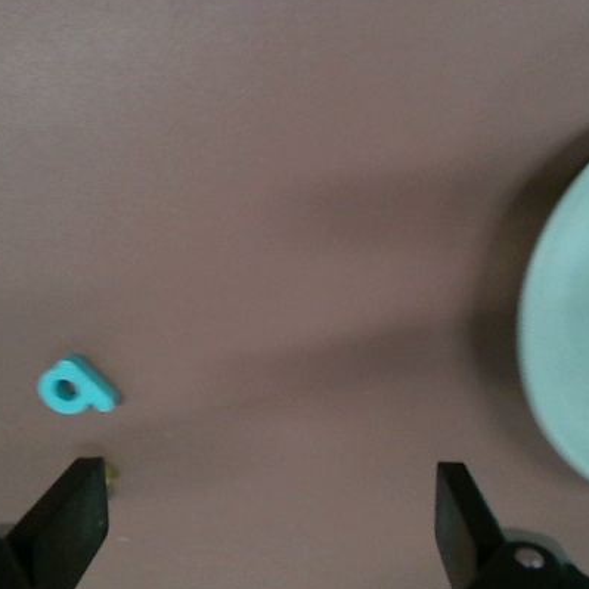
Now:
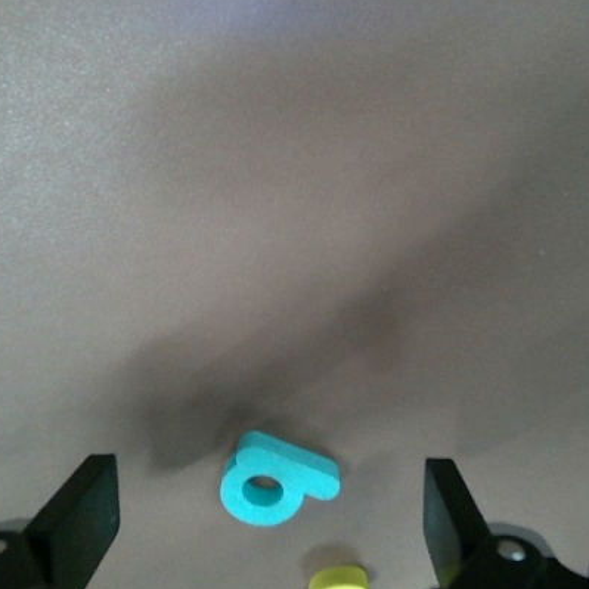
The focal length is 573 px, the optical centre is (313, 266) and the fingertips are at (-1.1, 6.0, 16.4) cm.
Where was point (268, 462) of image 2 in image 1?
[76, 375]
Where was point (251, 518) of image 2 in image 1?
[51, 404]
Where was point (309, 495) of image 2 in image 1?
[92, 405]
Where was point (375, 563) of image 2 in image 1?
[119, 465]
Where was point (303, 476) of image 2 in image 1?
[93, 392]
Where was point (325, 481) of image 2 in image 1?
[105, 401]
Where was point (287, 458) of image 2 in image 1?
[88, 377]
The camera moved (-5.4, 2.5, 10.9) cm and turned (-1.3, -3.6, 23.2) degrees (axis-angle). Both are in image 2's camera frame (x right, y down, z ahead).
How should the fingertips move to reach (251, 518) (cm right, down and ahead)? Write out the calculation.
Match in image 1: (51, 404)
Lens distortion: small
Corrected for the turn = (51, 404) rotated by (1.3, 3.6, -23.2) degrees = (164, 470)
Parallax in x = 164 − 251 = -87 px
Pixels from centre = 164 − 313 = -149 px
Depth = (focal length × move right − pixels from centre × move ahead) ÷ parallax = (573 × (-5.4) − (-149) × 10.9) ÷ (-87) = (-3094.2 − (-1624.1)) ÷ (-87) = -1470.1 ÷ (-87) = 16.9 cm
Right of the camera = (x − centre x) × depth ÷ focal length = (251 − 313) × 16.9 ÷ 573 = -1.8 cm
Down from the camera = (y − centre y) × depth ÷ focal length = (518 − 266) × 16.9 ÷ 573 = 7.4 cm
Offset = (right, down, depth) − fingertips = (-1.8, 7.4, 16.9) − (-1.1, 6.0, 16.4) = (-0.7, 1.4, 0.5) cm
Between the fingers? maybe
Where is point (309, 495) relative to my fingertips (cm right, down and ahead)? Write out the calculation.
Match in image 1: (92, 405)
Lens distortion: small
Corrected for the turn = (92, 405) rotated by (1.3, 3.6, -23.2) degrees = (200, 456)
Parallax in x = 200 − 309 = -109 px
Pixels from centre = 200 − 313 = -113 px
Depth = (focal length × move right − pixels from centre × move ahead) ÷ parallax = (573 × (-5.4) − (-113) × 10.9) ÷ (-109) = (-3094.2 − (-1231.7)) ÷ (-109) = -1862.5 ÷ (-109) = 17.1 cm
Right of the camera = (x − centre x) × depth ÷ focal length = (309 − 313) × 17.1 ÷ 573 = -0.1 cm
Down from the camera = (y − centre y) × depth ÷ focal length = (495 − 266) × 17.1 ÷ 573 = 6.8 cm
Offset = (right, down, depth) − fingertips = (-0.1, 6.8, 17.1) − (-1.1, 6.0, 16.4) = (1.0, 0.8, 0.7) cm
Between the fingers? maybe
